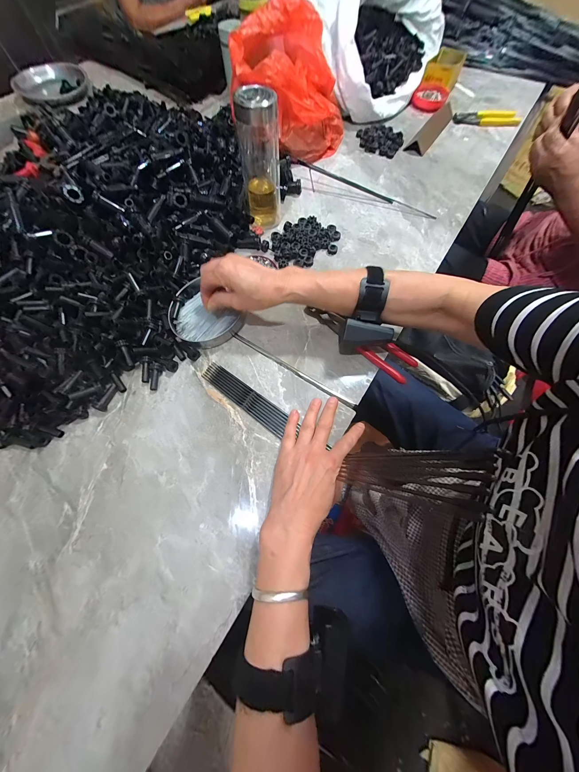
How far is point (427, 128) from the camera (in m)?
0.604
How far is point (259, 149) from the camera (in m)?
0.396
